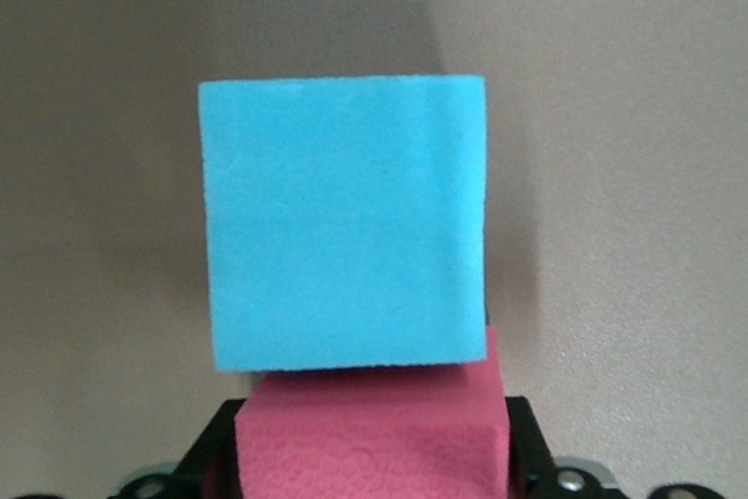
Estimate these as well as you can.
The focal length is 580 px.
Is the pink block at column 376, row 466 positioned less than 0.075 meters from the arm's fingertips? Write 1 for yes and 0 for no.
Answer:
1
